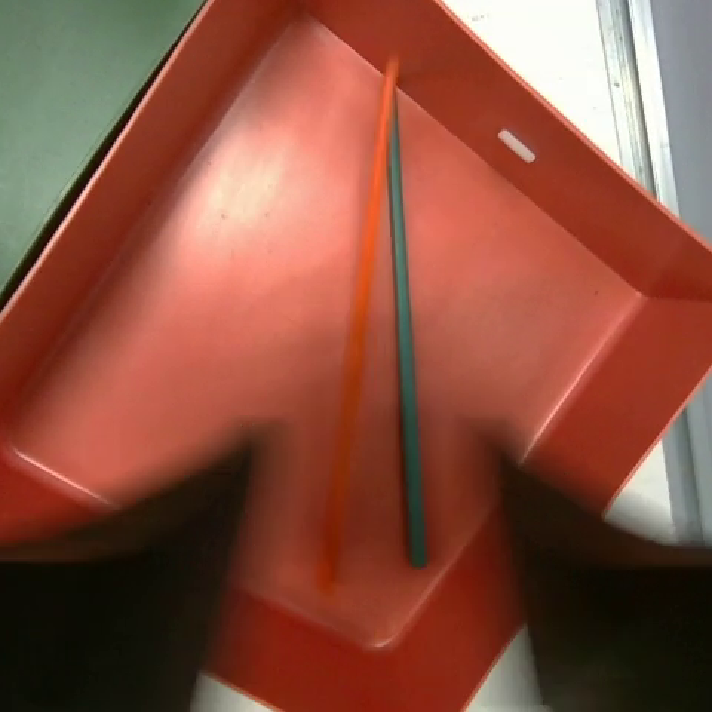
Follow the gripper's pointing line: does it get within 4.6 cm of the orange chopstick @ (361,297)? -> Yes
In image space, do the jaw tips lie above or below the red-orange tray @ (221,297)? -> Below
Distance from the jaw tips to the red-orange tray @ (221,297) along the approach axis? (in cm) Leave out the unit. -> 7.1
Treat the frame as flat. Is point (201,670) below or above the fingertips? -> Below
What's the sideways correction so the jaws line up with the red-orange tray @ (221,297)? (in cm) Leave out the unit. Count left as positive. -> +5.9
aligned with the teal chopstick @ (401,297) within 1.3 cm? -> No
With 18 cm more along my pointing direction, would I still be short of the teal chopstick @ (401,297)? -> No
